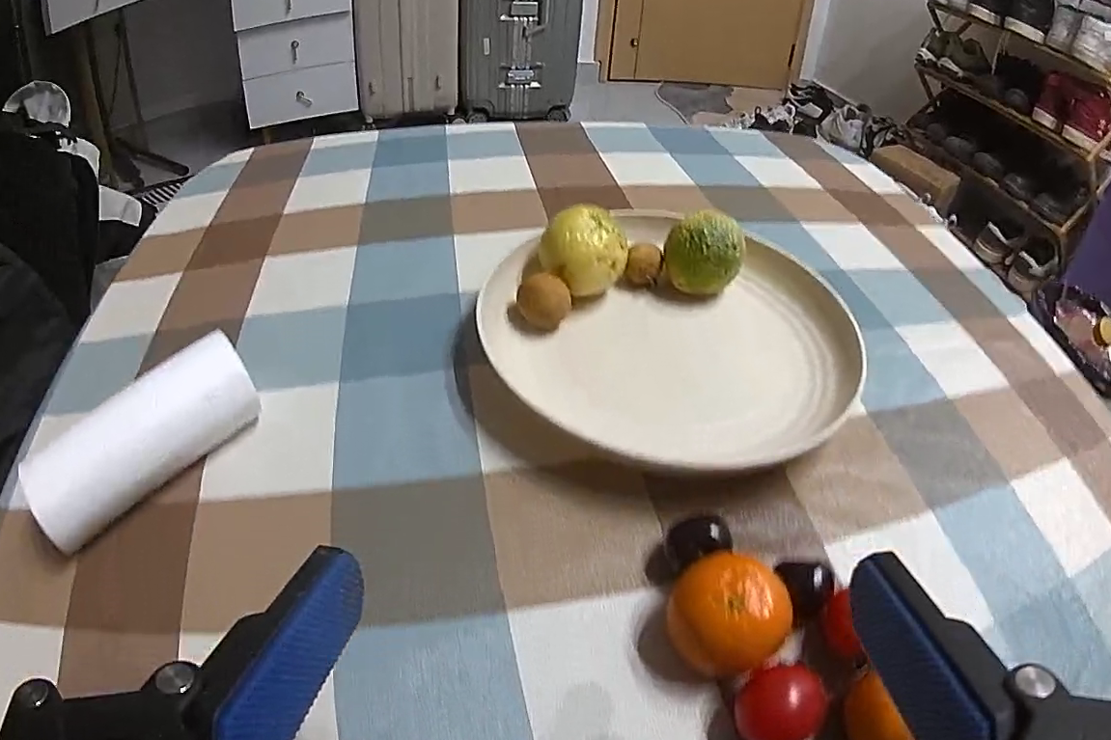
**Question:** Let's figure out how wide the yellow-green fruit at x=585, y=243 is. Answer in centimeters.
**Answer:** ~5 centimeters.

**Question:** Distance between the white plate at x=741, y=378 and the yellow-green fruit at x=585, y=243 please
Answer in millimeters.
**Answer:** ~105 millimeters.

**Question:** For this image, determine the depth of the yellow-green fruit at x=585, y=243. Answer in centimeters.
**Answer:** ~30 centimeters.

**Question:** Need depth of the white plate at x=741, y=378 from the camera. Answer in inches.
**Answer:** ~12 inches.

